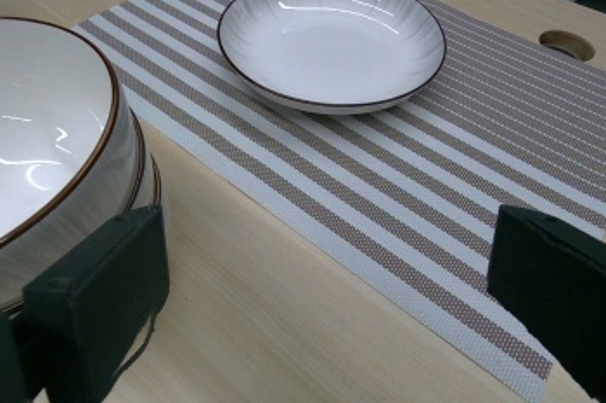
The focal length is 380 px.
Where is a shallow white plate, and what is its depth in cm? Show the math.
Location: (335, 49)
Endpoints: (222, 51), (444, 51)
Apparent span = 444 - 222 = 222 px
Physical span ≈ 17.3 cm
Distance = focal length · physical span / apparent span = 380 · 17.3 / 222 = 29.6 cm
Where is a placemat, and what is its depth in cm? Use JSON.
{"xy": [388, 182], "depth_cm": 25.8}
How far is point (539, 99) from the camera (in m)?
0.311
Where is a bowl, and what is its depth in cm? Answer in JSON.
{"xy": [42, 163], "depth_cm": 16.7}
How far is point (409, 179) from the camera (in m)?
0.261
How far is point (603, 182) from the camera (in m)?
0.264
